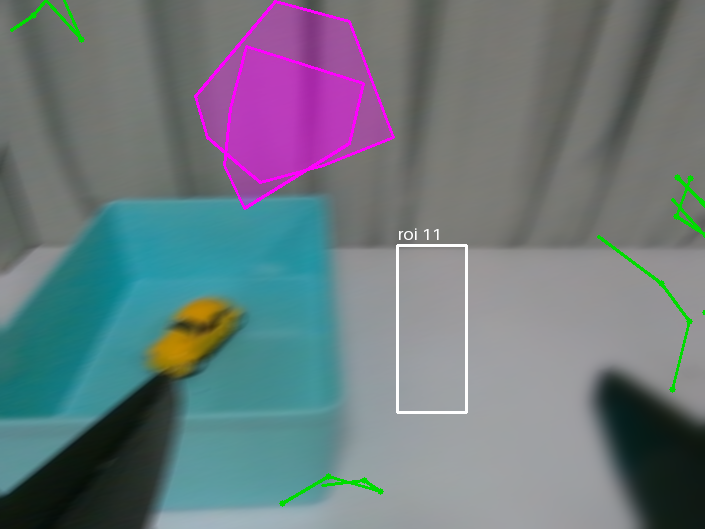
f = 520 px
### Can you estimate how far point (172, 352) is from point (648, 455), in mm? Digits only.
410

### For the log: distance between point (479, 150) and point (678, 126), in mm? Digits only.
222

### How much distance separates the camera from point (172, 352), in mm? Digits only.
440

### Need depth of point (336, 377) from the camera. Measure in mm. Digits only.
312

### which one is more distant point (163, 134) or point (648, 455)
point (163, 134)

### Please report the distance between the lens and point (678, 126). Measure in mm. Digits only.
594

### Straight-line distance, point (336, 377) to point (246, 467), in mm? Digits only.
86

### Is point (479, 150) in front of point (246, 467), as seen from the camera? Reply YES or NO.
NO

